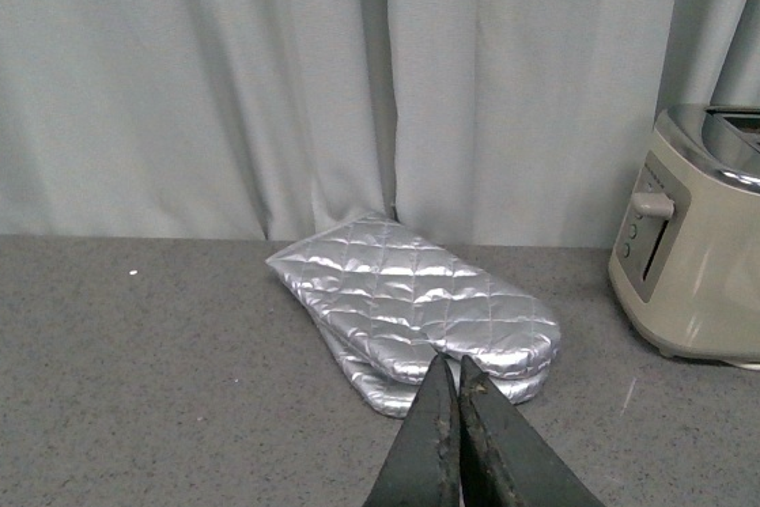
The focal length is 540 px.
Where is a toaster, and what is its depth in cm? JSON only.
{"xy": [717, 267], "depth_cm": 42.2}
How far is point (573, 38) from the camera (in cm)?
50.5
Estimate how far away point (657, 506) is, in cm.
37.2
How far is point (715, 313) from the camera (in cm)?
44.6
